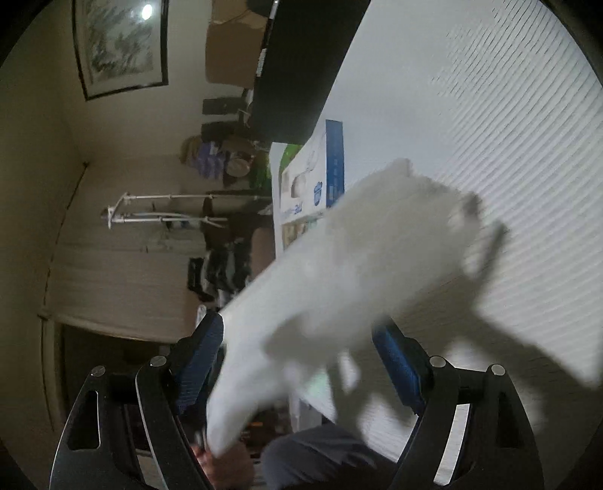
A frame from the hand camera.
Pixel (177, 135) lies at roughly 6.4 ft from the camera.
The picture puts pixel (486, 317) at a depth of 0.3 ft.
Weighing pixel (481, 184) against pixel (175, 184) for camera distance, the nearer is pixel (481, 184).
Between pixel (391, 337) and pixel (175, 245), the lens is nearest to pixel (391, 337).
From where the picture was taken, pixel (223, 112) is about 5.6 ft away.
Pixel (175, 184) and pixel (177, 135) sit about 1.7 ft from each other.
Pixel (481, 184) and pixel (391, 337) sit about 0.3 ft from each other.
